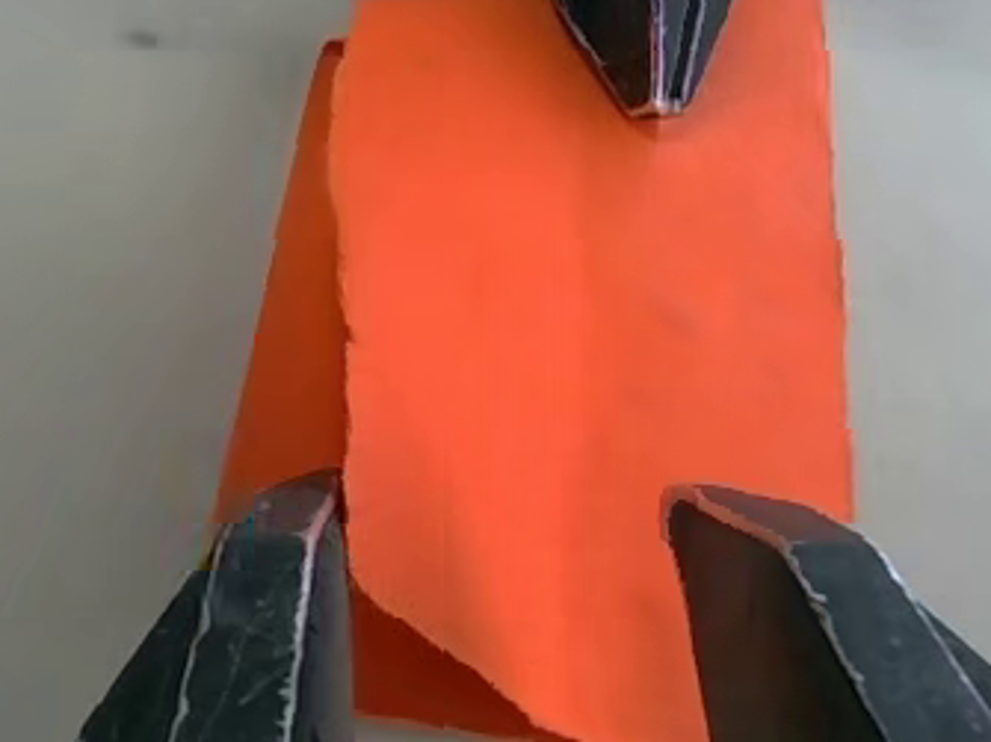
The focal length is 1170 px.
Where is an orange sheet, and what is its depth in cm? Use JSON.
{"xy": [584, 314], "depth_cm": 13.6}
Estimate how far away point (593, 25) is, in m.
0.151
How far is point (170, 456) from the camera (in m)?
0.122
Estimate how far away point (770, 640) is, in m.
0.078
